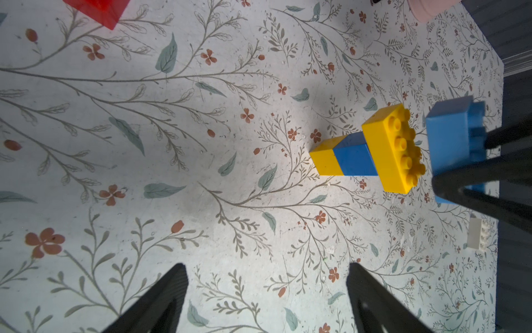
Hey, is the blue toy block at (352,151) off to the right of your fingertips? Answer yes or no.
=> Yes.
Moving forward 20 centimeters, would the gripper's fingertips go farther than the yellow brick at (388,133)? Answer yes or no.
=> Yes.
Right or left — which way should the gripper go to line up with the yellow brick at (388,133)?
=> Right.
